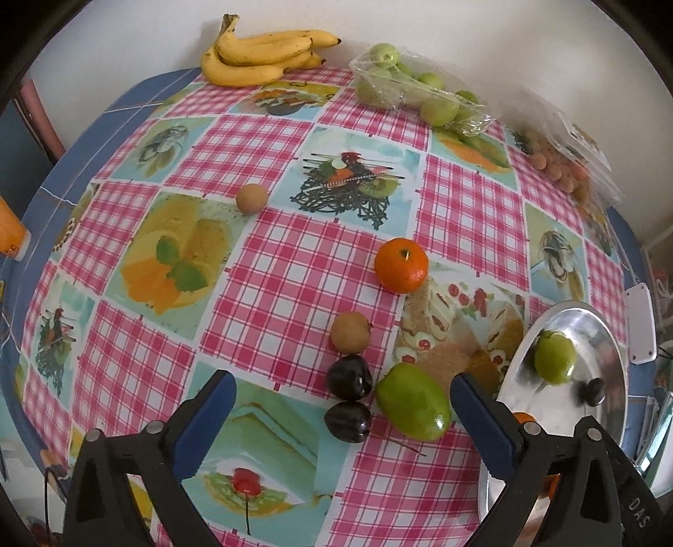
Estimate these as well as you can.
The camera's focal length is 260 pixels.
(1) If the photo were rotated 360 degrees, which side would the round metal bowl at column 543, row 403 end up on, left or right?
[1] right
[2] left
Solution: [1] right
(2) In a 1x2 grid whose cells are indexed by increasing x, which cell contains the round metal bowl at column 543, row 403, column 0 or column 1?
[1] column 1
[2] column 0
Solution: [1] column 1
